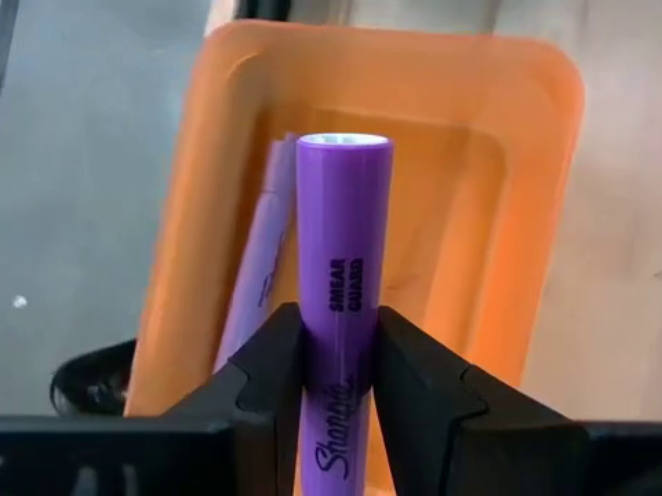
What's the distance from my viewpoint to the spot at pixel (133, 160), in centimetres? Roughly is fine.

Around 123 cm.

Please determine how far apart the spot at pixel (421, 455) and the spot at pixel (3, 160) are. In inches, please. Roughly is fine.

Approximately 66 in.

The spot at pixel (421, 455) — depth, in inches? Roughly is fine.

It's 3 in away.

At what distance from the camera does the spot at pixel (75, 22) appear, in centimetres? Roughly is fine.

I'd estimate 129 cm.

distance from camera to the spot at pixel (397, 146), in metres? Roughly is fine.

Depth: 0.22 m.

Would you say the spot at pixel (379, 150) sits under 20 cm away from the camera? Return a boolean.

true

